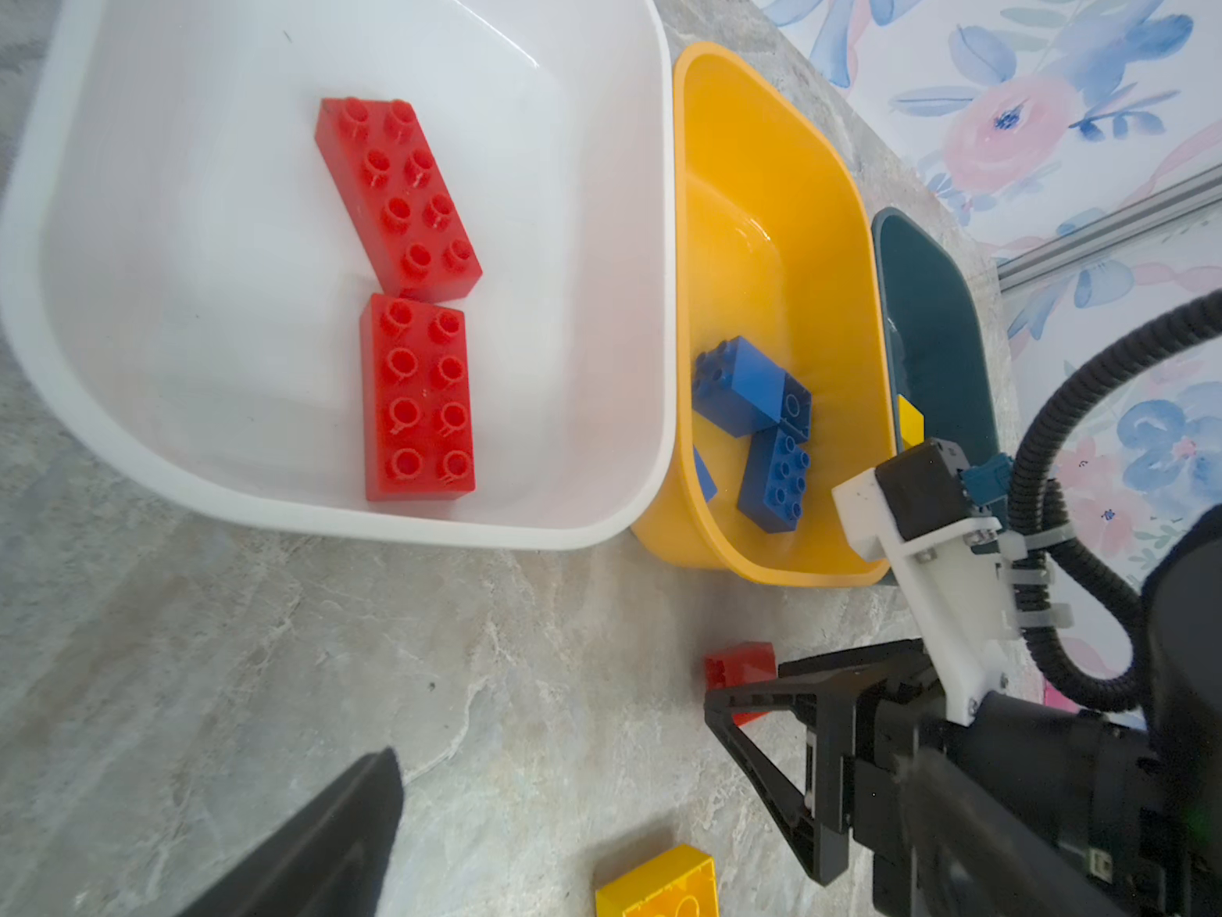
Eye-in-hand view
If the arm slides the yellow lego at pixel [659, 901] to the left in the image, does that move it away from or toward the square red lego at pixel [415, 380]?
toward
In a left-right mirrored copy of the photo, which side of the yellow lego at pixel [659, 901] is the square red lego at pixel [415, 380] on, left or right?
right
